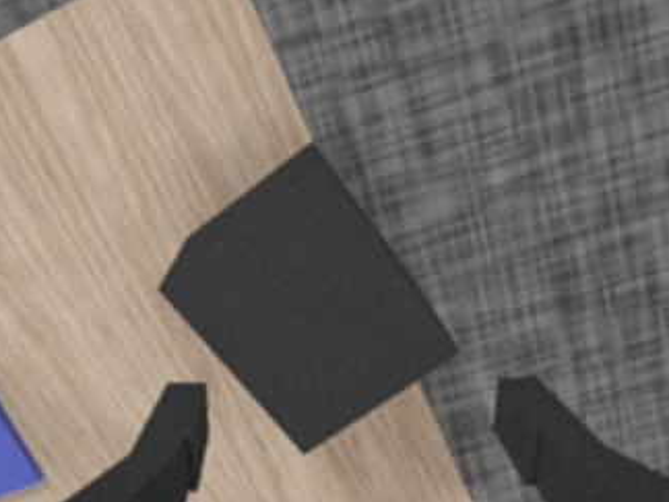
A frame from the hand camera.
What depth would a depth sensor at the camera report for the box at (306, 302)?
Close to 24.2 centimetres.
Say the depth of the spot at (36, 294).
It's 31.3 centimetres away.
depth from camera for the spot at (236, 288)
23.8 centimetres from the camera.
